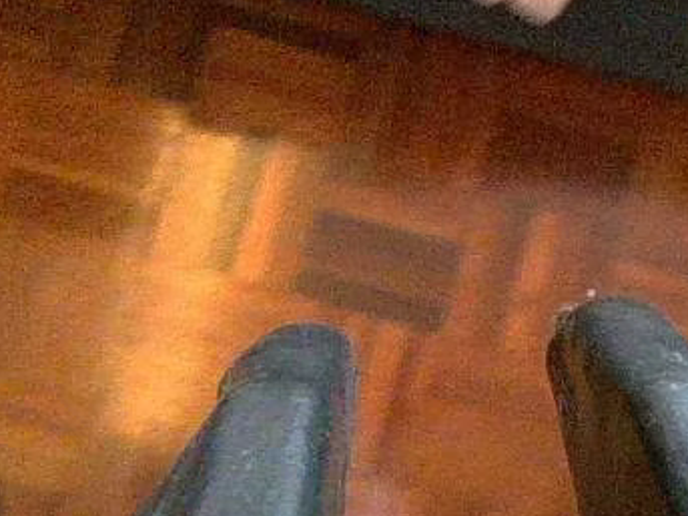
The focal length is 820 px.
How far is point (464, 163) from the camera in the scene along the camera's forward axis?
682 millimetres

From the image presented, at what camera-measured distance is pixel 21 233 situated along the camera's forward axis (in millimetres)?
691

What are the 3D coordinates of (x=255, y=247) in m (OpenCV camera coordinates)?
(-0.073, -0.007, 0.680)

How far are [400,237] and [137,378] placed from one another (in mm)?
244

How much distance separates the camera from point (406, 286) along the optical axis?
673 millimetres

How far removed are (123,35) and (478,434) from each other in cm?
44.8

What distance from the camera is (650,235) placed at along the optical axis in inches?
26.77

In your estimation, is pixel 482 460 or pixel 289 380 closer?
pixel 289 380

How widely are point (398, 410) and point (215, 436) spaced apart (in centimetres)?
60.8

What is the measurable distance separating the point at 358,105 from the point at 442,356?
22.3 cm

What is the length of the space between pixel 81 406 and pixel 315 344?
63.5 cm

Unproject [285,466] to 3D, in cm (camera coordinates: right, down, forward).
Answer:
(-0.5, 1.7, 6.4)

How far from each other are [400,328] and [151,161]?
0.248m

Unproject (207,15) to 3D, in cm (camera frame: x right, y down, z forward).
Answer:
(-11.4, -20.3, 70.3)

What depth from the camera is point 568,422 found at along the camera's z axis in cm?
9.4

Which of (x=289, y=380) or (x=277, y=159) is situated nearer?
(x=289, y=380)

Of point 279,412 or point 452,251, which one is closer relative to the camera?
point 279,412

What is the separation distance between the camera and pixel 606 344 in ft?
0.267

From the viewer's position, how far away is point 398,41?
27.34 inches

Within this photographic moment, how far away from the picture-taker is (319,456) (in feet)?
0.219

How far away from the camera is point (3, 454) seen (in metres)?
0.674
